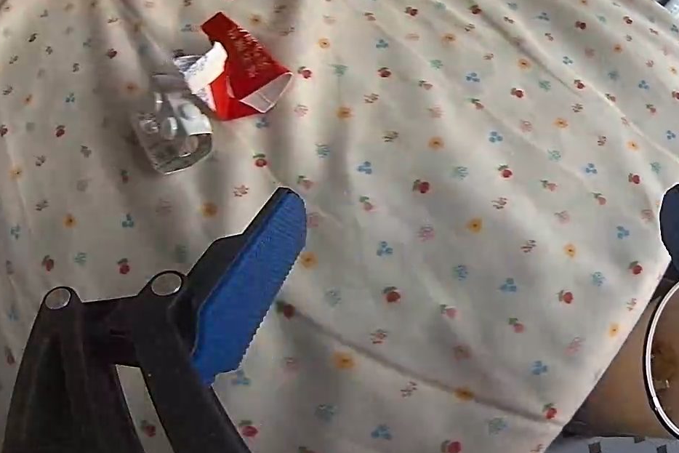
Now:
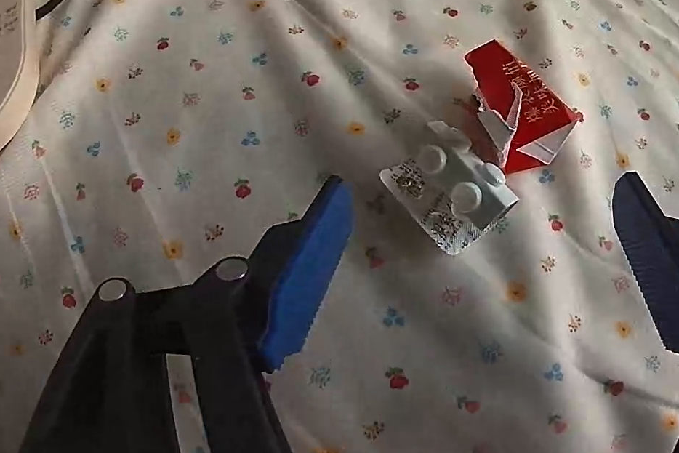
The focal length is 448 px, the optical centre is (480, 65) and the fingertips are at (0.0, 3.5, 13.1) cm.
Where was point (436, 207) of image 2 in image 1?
[162, 140]
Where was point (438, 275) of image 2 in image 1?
[158, 190]
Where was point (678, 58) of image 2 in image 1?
[448, 21]
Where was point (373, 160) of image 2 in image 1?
[135, 108]
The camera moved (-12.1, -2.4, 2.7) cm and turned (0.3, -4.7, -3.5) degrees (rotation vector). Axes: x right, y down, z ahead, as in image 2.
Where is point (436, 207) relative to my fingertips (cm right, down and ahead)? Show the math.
Same point in image 1: (162, 140)
Lens distortion: too large to triangulate
Estimated depth ≈ 14.7 cm
Right of the camera ≈ -1.5 cm
Down from the camera ≈ 4.8 cm
Offset = (right, down, depth) - fingertips = (-1.5, 4.8, 14.7) - (0.0, 3.5, 13.1) = (-1.5, 1.3, 1.6) cm
Would the fingertips close on that exact spot? maybe
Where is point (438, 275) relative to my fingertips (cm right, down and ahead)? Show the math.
Same point in image 1: (158, 190)
Lens distortion: too large to triangulate
Estimated depth ≈ 14.4 cm
Right of the camera ≈ -1.5 cm
Down from the camera ≈ 7.3 cm
Offset = (right, down, depth) - fingertips = (-1.5, 7.3, 14.4) - (0.0, 3.5, 13.1) = (-1.5, 3.8, 1.3) cm
Would the fingertips close on that exact spot? no
